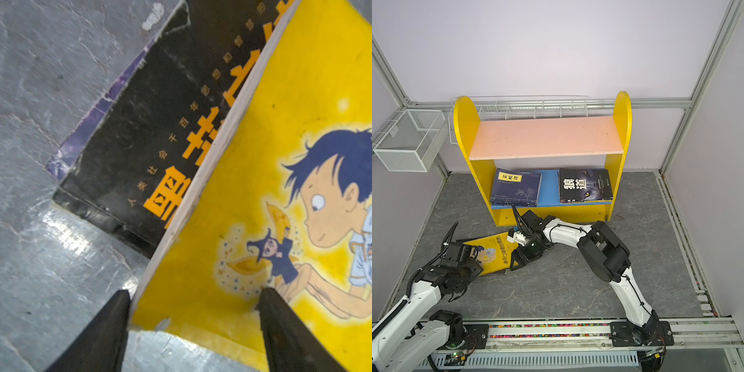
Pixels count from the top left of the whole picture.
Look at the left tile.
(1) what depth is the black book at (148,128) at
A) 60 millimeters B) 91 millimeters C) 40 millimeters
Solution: B)
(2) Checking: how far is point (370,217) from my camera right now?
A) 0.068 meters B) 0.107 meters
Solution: B)
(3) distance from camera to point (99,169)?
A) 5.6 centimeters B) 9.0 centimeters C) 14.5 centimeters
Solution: B)
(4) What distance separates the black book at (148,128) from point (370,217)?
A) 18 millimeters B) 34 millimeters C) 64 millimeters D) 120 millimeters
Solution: D)
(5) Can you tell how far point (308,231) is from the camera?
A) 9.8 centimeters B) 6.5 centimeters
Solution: A)
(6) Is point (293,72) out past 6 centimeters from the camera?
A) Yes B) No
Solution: A)
